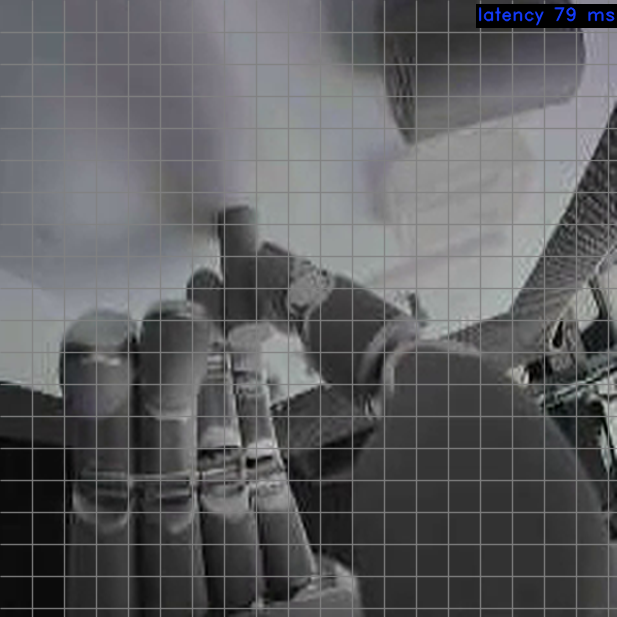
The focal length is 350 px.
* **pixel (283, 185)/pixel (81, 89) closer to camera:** pixel (81, 89)
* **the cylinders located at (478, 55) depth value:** 82 mm
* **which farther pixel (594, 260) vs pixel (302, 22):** pixel (594, 260)
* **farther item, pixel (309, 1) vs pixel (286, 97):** pixel (286, 97)
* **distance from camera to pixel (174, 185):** 119 mm
